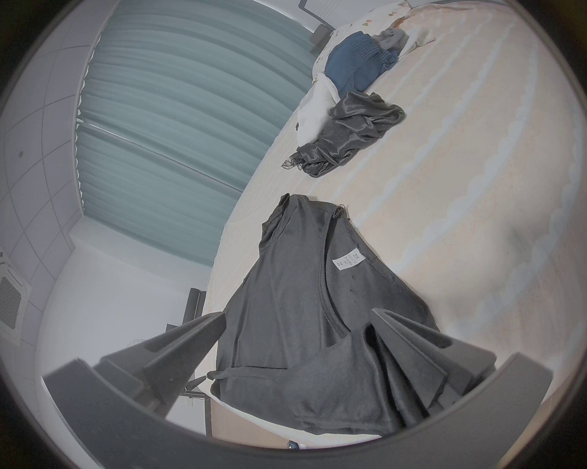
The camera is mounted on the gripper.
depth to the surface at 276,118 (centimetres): 126
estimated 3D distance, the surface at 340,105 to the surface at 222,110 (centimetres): 147
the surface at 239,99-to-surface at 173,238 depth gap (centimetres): 92
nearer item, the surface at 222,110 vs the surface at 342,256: surface at 342,256
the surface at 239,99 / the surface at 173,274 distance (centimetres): 251
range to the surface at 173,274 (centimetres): 210
